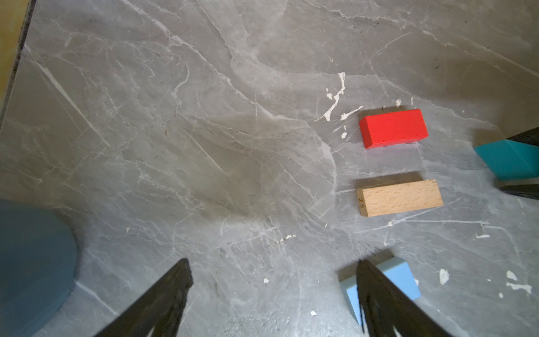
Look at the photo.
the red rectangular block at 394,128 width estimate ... 31 millimeters.
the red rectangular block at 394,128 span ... 63 millimeters.
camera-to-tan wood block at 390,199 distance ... 176 millimeters.
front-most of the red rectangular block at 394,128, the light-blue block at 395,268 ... The light-blue block.
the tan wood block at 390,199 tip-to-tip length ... 76 millimeters.
